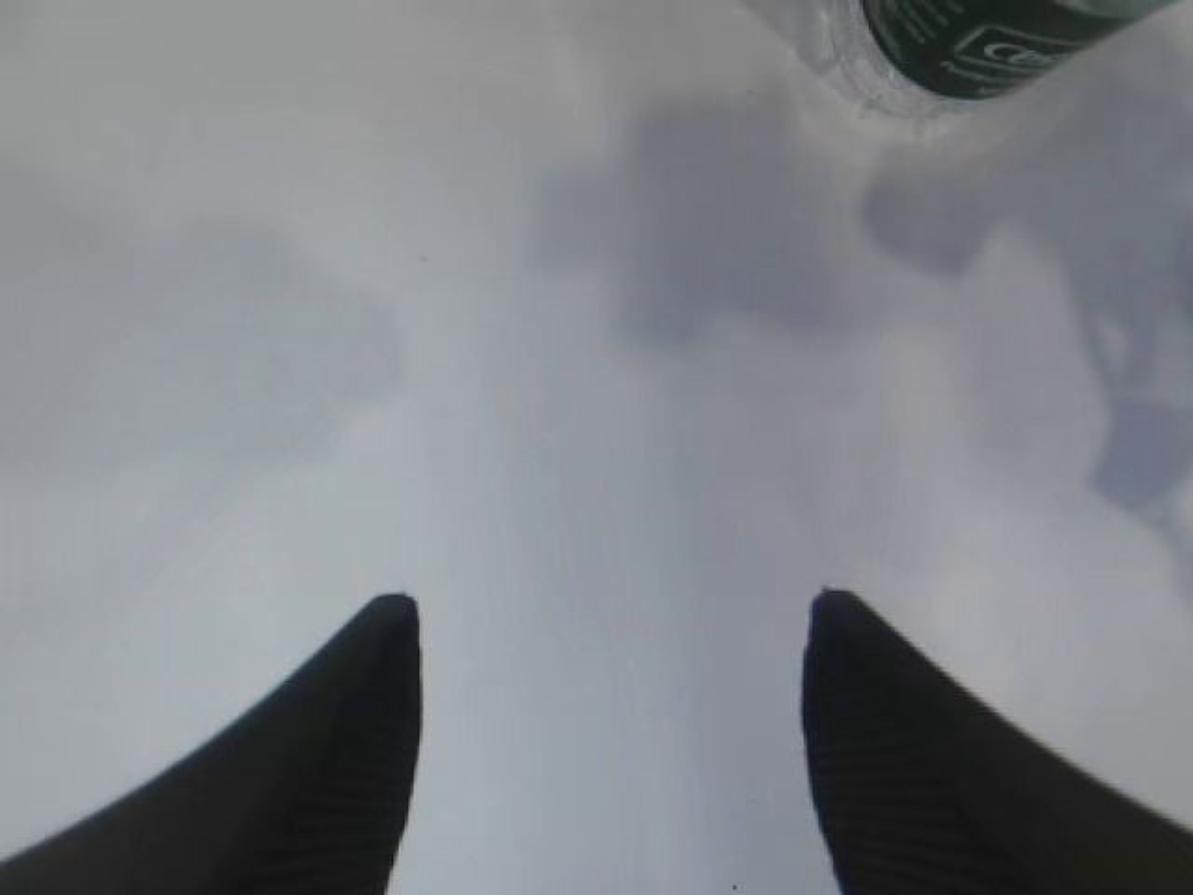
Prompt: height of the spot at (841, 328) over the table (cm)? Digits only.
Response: 0.0

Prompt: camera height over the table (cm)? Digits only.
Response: 24.4

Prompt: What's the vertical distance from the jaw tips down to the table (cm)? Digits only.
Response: 12.5

